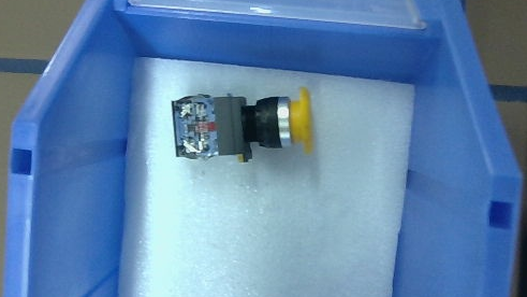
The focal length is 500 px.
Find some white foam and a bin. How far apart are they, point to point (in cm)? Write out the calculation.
White foam: at (258, 262), depth ≈ 30.6 cm
Bin: at (392, 33), depth ≈ 26.4 cm
Gap across the image ≈ 14.8 cm
Depth gap = 30.6 - 26.4 = 4.2 cm
Distance = √(gap across the image² + depth gap²) = √(14.8² + 4.2²) = 15.4 cm
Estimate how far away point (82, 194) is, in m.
0.259
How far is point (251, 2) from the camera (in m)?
0.269
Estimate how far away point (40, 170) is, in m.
0.212
